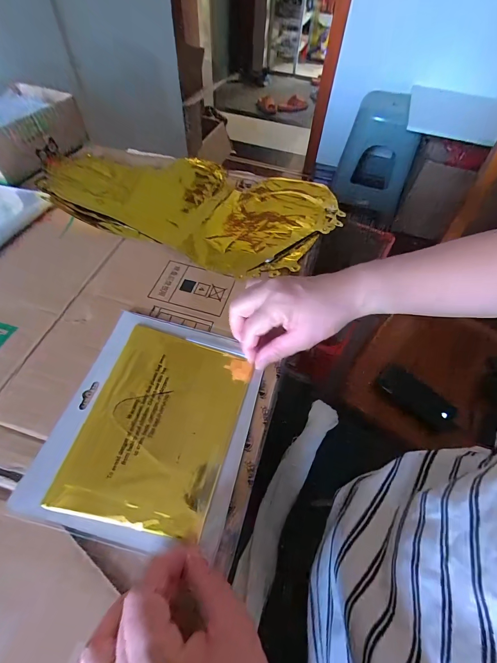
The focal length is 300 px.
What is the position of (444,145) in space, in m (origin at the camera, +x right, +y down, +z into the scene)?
(0.878, -0.834, 1.366)

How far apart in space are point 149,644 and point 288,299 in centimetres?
23.2

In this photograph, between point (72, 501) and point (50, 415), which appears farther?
point (50, 415)

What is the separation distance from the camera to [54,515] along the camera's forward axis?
0.755 ft

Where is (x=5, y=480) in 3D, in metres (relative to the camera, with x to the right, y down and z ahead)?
(-0.196, 0.120, 0.245)

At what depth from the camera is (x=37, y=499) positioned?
0.773 ft

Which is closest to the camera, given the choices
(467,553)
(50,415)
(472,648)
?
(472,648)

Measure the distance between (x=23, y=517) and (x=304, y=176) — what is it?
7.402 ft

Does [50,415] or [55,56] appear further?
[55,56]

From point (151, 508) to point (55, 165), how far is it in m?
0.527

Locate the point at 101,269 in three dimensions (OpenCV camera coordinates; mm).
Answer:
(-182, -77, 375)

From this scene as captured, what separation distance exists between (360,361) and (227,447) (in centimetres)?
47.4

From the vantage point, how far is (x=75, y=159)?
0.498 m

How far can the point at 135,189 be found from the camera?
510 millimetres

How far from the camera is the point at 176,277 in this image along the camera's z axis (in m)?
0.376

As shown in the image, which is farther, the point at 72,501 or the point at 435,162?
the point at 435,162

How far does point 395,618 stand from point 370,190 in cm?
192.4

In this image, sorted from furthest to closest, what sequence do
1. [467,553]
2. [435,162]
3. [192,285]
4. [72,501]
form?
[435,162] > [192,285] > [72,501] > [467,553]

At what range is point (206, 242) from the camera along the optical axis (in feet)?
1.362

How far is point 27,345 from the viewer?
311 mm

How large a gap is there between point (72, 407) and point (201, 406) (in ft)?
0.385

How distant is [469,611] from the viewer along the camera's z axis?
16.5 cm

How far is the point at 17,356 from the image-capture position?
1.000 feet
